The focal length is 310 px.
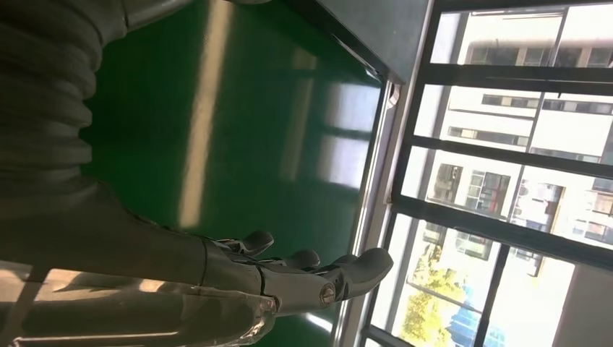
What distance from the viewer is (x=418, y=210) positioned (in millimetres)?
2436

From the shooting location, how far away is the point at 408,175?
2.44m
